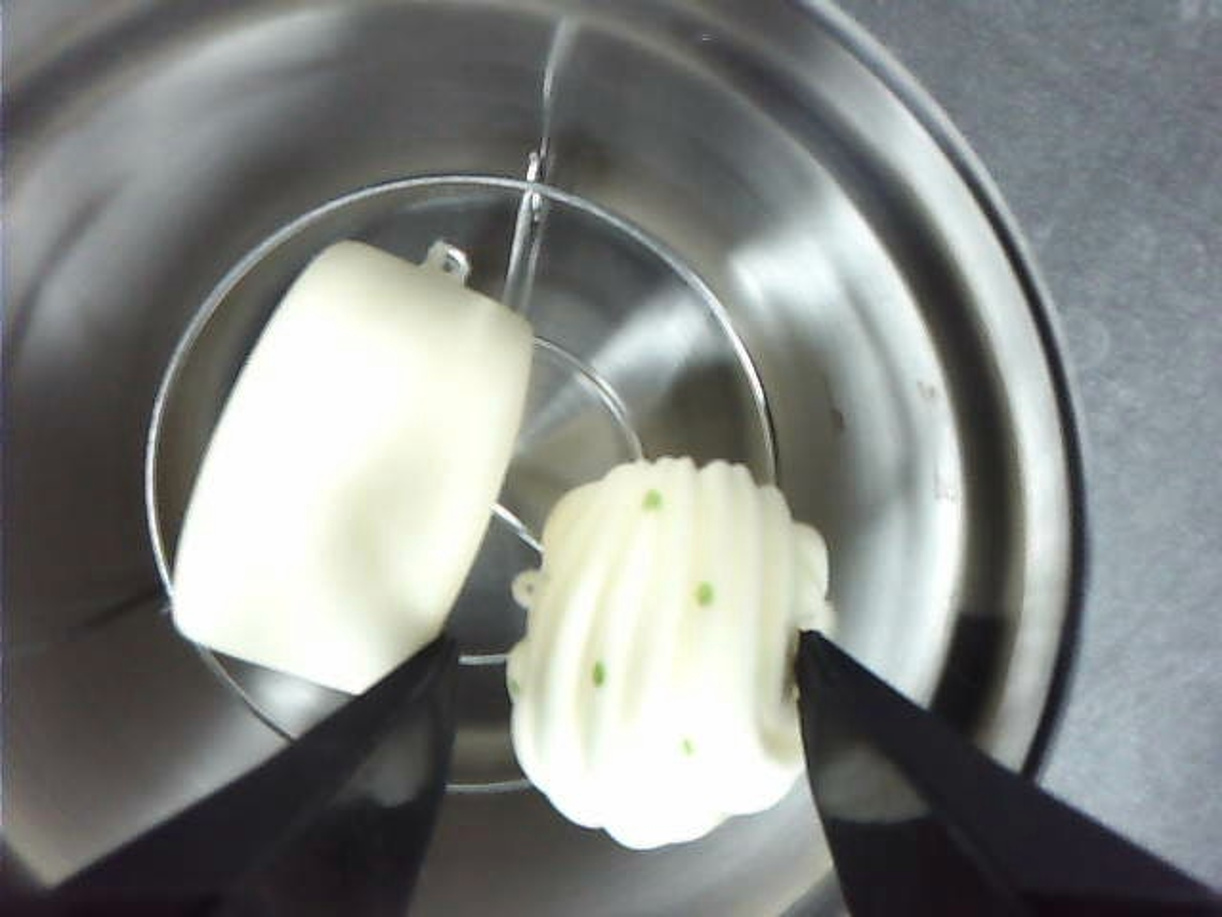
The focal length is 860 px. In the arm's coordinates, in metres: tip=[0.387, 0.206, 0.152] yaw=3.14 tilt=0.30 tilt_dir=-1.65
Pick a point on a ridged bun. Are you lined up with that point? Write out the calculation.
Ridged bun: pixel (629, 660)
Going straight down, the gripper lands at: (632, 659)
Offset right in the image ≈ 0.000 m
Offset up in the image ≈ -0.001 m
Image right, in the arm's axes = (cos(yaw), sin(yaw)) = (cos(3.14), sin(3.14)) = (-1.000, 0.002)
Image up, in the arm's axes = (-sin(yaw), cos(yaw)) = (-0.002, -1.000)
Move = offset right × image right + offset up × image up = 0.000 × (-1.000, 0.002) + (-0.001) × (-0.002, -1.000) = (0.000, 0.001) m
New position = tip + move = (0.387, 0.206) + (0.000, 0.001) = (0.387, 0.207) m
Distance to move = √(0.000² + 0.001²) = 0.001 m
Lined up (within 0.02 m)? 0.001 < 0.02, so yes
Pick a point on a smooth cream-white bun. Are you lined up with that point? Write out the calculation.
Smooth cream-white bun: pixel (354, 469)
Going straight down, the gripper lands at: (632, 659)
Offset right in the image ≈ -0.036 m
Offset up in the image ≈ 0.028 m
Image right, in the arm's axes = (cos(yaw), sin(yaw)) = (cos(3.14), sin(3.14)) = (-1.000, 0.002)
Image up, in the arm's axes = (-sin(yaw), cos(yaw)) = (-0.002, -1.000)
Move = offset right × image right + offset up × image up = -0.036 × (-1.000, 0.002) + 0.028 × (-0.002, -1.000) = (0.036, -0.028) m
New position = tip + move = (0.387, 0.206) + (0.036, -0.028) = (0.423, 0.178) m
Distance to move = √(0.036² + (-0.028)²) = 0.046 m
Lined up (within 0.02 m)? 0.046 ≥ 0.02, so no
